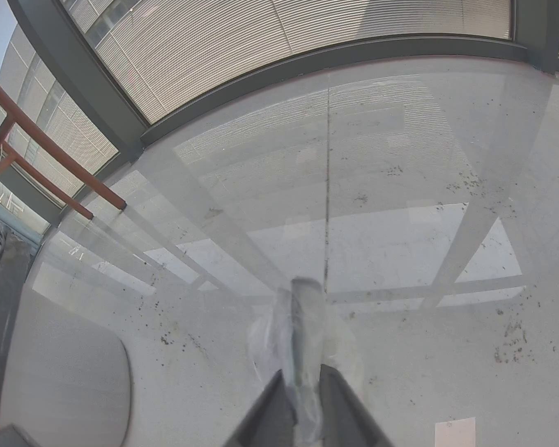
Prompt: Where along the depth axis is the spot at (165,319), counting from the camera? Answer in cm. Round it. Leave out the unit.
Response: 20

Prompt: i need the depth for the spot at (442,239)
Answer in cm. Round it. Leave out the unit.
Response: 12

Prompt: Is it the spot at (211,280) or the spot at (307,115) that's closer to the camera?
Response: spot at (211,280)

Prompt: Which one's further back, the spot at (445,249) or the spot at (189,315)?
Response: spot at (189,315)

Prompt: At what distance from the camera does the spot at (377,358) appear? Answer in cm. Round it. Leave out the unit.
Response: 10

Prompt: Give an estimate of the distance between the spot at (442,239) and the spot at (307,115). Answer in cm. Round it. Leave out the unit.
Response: 28

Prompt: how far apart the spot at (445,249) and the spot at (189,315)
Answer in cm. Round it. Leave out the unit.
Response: 22

